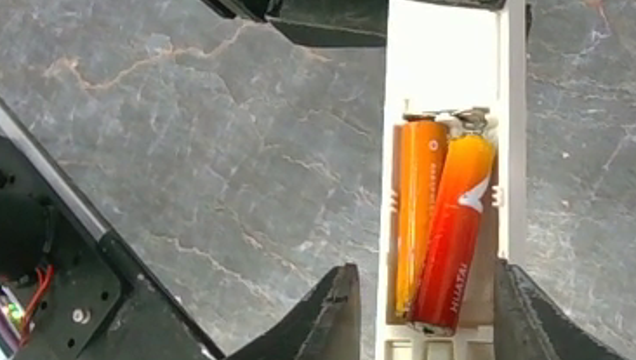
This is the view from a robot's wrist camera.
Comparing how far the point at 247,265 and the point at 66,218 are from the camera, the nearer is the point at 247,265.
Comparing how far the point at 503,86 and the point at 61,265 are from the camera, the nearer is the point at 503,86.
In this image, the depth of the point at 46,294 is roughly 22 inches.
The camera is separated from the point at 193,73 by 21 inches.
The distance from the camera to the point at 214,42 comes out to 21 inches.
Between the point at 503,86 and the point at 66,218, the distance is 18 inches.
